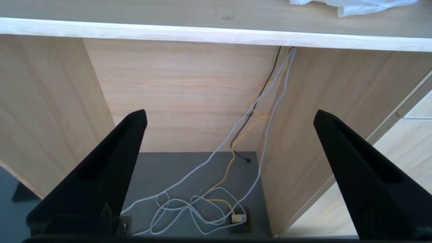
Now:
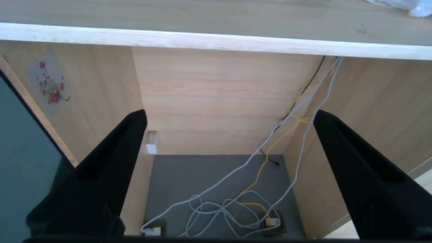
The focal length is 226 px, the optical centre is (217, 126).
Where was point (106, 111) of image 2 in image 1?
[43, 103]
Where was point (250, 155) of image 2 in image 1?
[222, 152]
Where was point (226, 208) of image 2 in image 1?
[192, 204]
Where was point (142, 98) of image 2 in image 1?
[104, 95]
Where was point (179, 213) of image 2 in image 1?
[145, 209]
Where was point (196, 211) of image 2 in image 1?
[162, 208]
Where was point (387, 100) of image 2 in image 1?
[328, 92]
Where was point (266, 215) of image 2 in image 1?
[231, 211]
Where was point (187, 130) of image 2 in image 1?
[154, 127]
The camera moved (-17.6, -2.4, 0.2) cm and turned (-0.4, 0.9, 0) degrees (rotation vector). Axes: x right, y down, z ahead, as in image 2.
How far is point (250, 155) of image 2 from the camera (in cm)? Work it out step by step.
Match in image 1: (222, 152)
Lens distortion: small
Without the rotation = (222, 152) rotated by (0.4, -0.9, 0) degrees = (218, 150)
Disparity in x = 218 - 250 = -32 px
Pixels from centre = 218 - 217 = 1 px
Depth = (focal length · move right - pixels from centre · move ahead) / disparity = (226 · (-17.6) - 1 · 0.2) / (-32) = (-3977.6 - 0.2) / (-32) = -3977.8 / (-32) = 124.3 cm
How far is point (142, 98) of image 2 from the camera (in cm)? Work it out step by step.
Match in image 1: (104, 95)
Lens distortion: small
Without the rotation = (104, 95) rotated by (0.4, -0.9, 0) degrees = (99, 93)
Disparity in x = 99 - 142 = -43 px
Pixels from centre = 99 - 217 = -118 px
Depth = (focal length · move right - pixels from centre · move ahead) / disparity = (226 · (-17.6) - (-118) · 0.2) / (-43) = (-3977.6 - (-23.6)) / (-43) = -3954 / (-43) = 92.0 cm
